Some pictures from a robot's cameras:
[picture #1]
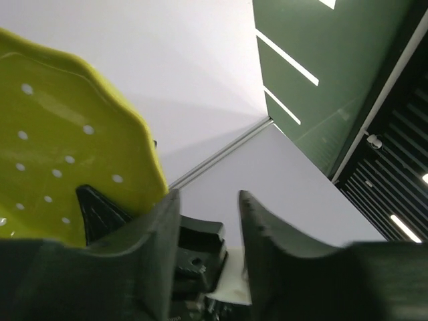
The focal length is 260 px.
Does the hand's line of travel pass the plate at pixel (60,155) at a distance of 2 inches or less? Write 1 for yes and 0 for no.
0
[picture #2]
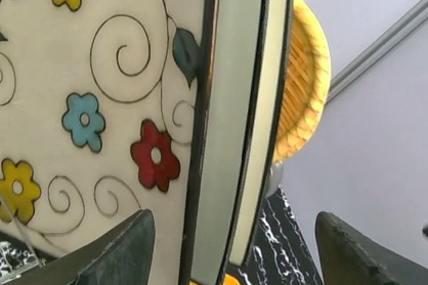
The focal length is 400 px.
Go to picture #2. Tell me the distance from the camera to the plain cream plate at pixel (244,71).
About 8.2 inches.
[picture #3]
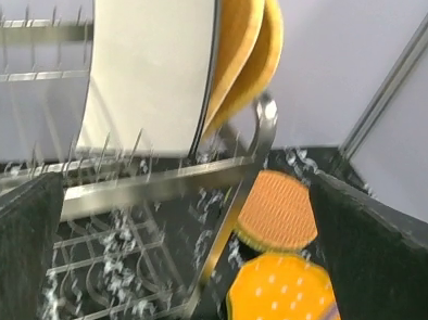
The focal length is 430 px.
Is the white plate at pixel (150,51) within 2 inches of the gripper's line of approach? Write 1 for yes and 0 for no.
0
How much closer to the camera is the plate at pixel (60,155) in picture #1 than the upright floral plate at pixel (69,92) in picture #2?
1.3 inches.
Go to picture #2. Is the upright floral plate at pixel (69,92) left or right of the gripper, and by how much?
4.0 inches to the left.
